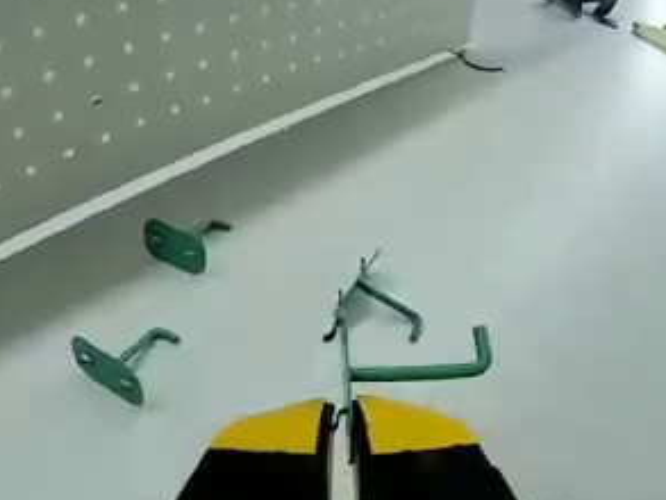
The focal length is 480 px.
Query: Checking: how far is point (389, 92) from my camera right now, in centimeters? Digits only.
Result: 42.7
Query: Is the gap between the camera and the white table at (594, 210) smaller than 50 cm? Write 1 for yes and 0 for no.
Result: 1
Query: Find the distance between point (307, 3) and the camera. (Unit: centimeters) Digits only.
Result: 32.2
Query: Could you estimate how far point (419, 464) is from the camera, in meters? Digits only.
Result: 0.079
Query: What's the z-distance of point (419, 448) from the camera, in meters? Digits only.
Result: 0.084
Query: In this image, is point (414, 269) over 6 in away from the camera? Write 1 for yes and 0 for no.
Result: 1
